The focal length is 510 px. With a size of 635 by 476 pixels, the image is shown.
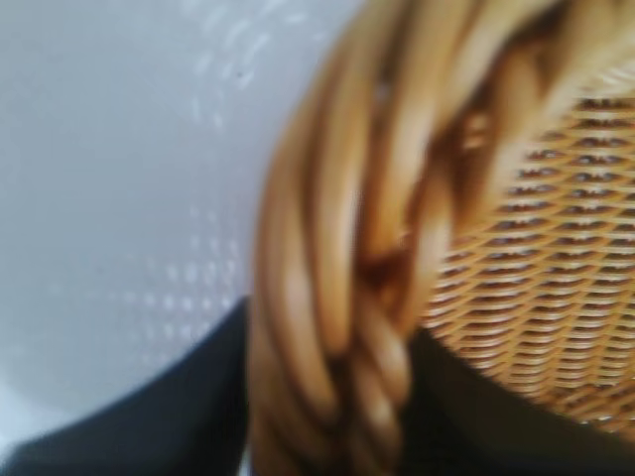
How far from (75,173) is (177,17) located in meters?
0.041

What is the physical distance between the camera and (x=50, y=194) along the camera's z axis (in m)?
0.116

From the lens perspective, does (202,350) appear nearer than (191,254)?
Yes

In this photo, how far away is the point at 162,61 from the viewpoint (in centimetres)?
11.1

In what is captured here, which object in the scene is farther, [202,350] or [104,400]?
[202,350]

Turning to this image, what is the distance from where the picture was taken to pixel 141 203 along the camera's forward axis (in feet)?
0.403

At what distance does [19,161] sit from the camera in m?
0.111

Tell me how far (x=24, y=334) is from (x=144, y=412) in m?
0.078

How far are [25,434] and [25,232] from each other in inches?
2.70

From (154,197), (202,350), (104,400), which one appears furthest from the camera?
(154,197)

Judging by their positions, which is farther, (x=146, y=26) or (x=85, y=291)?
(x=85, y=291)

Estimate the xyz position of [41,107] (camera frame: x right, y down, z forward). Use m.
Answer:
(-0.059, -0.025, 0.108)

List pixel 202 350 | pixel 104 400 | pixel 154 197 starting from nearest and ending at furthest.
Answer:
pixel 104 400
pixel 202 350
pixel 154 197

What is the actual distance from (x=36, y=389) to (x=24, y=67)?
84 mm

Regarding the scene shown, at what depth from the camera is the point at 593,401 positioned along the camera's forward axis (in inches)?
7.53

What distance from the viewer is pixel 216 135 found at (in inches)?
4.75

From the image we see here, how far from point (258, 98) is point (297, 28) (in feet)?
0.059

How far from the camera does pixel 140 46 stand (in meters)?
0.108

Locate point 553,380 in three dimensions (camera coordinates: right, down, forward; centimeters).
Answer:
(8.2, 5.5, 18.3)

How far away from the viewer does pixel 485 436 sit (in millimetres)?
72

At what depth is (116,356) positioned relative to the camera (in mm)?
139

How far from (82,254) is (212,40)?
0.060m

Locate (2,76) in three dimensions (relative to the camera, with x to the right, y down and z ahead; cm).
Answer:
(-6.4, -3.0, 10.4)
